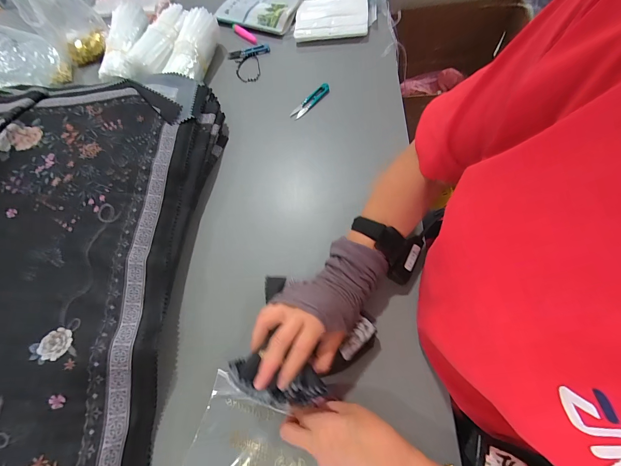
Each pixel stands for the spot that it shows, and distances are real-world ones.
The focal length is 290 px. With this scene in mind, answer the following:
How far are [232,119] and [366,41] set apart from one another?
354mm

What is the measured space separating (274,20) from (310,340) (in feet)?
2.408

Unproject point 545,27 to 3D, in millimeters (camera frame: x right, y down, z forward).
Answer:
(188, -164, 235)

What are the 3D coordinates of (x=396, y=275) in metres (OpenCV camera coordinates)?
(0.123, 0.061, 0.420)

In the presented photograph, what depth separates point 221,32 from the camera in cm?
69.2

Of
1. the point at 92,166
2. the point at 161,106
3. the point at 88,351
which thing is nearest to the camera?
the point at 88,351

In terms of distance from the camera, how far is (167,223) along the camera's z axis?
0.482m

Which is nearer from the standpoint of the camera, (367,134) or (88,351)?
(88,351)

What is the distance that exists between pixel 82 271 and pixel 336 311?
37.1 cm

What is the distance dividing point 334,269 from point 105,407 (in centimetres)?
33.4

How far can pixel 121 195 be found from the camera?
0.473 m

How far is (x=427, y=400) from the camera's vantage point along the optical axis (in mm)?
380

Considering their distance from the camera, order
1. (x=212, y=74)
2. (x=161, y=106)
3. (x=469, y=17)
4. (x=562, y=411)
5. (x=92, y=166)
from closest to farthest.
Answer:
(x=562, y=411), (x=92, y=166), (x=161, y=106), (x=212, y=74), (x=469, y=17)

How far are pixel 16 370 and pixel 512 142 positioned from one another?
593 mm

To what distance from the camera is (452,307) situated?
0.301m

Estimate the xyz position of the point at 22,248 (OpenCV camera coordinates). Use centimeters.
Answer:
(-43.3, 2.3, 44.3)

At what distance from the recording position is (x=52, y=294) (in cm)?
41.0

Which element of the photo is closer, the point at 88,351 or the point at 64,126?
the point at 88,351

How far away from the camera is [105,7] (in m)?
0.767

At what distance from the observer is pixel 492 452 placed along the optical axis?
29.0cm

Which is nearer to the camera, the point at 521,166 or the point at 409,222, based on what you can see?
the point at 521,166

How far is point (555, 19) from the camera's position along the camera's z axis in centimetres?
22.7

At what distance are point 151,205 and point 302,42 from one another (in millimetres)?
503
